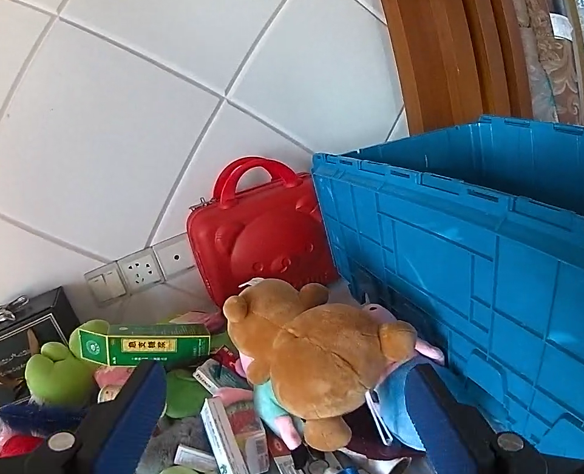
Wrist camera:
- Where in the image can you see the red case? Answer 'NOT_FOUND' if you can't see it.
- (265, 239)
